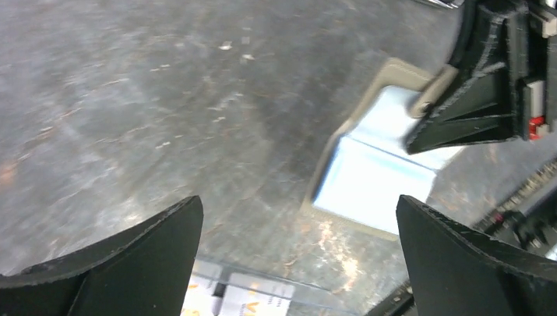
Give the depth of the spot at pixel (316, 294) relative to the camera. I need it in cm.
38.6cm
depth from camera for the spot at pixel (523, 207)
I need it in cm.
47.1cm
the spot at pixel (540, 235) further than 100cm from cam
Write 1 for yes and 0 for no.
0
distance from camera to the spot at pixel (274, 233)? I need it in cm.
37.4cm
how far away is the spot at pixel (291, 79) from the camera in this shot
I need it in cm.
38.0cm
what's the real distance the spot at pixel (274, 233) to the spot at pixel (540, 235)
I need it in cm.
40.3cm
Tell me the distance from the viewpoint to the spot at pixel (238, 82). I need it in cm.
36.5cm
